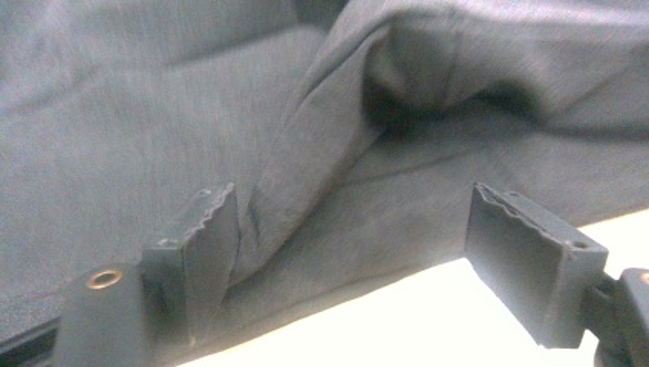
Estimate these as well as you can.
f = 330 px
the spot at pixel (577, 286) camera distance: 65 millimetres
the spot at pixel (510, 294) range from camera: 79 millimetres
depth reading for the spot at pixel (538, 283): 71 millimetres
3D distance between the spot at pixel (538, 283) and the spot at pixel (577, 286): 7 millimetres
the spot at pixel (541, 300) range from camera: 70 millimetres
